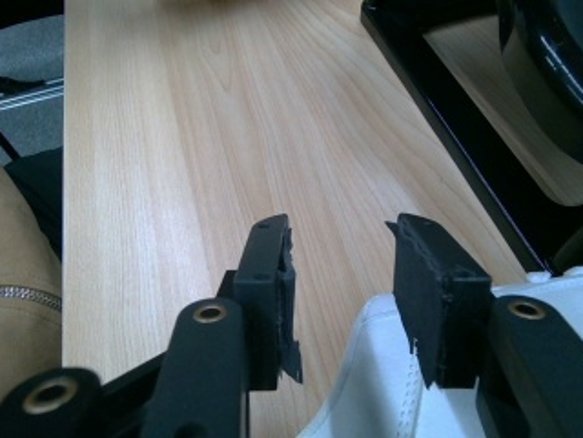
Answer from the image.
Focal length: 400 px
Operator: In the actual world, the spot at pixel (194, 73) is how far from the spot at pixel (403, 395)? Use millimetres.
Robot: The distance is about 288 millimeters.
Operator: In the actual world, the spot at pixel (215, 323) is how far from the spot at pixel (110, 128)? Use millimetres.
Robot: The distance is about 270 millimeters.
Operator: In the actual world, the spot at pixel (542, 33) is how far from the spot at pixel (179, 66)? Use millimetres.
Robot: The distance is about 264 millimeters.
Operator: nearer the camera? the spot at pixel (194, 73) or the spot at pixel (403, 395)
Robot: The spot at pixel (403, 395) is closest.
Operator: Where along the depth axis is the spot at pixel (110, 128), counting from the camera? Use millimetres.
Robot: Roughly 295 millimeters from the viewpoint.
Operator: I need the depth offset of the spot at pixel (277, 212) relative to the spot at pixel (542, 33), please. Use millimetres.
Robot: Approximately 101 millimeters.
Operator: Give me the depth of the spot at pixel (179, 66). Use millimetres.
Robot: 323 millimeters or so.
